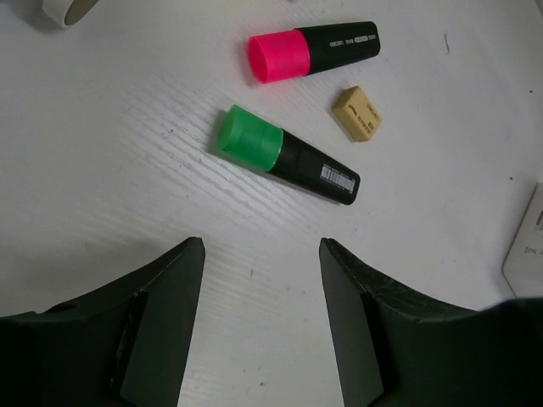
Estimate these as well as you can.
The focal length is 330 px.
Which is further into the scene, the eraser at (356, 113) or the surface at (501, 58)?
the surface at (501, 58)
For the log: distance between the surface at (424, 257) and the eraser at (356, 113)? Answer in cm.
15.3 cm
How far away from the viewer does the surface at (213, 303) sit? Answer in cm.
18.8 cm
Give me the range from the camera to the surface at (31, 114). Answer in cm.
13.8 cm
